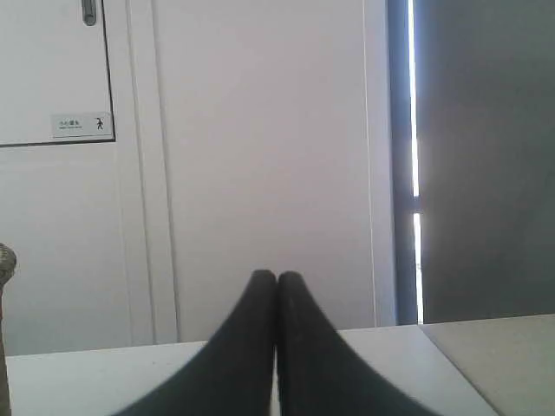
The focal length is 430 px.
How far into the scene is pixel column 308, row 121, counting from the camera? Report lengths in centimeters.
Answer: Its depth is about 113.9 centimeters.
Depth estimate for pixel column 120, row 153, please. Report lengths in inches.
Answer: I'd estimate 44.0 inches.
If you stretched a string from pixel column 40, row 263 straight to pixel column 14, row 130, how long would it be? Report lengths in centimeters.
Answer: About 34.8 centimeters, straight-line.
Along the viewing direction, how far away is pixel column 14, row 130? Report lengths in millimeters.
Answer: It's about 1093 millimeters away.
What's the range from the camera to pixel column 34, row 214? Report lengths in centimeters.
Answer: Its depth is about 111.7 centimeters.
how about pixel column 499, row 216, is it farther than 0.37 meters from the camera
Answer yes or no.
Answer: Yes
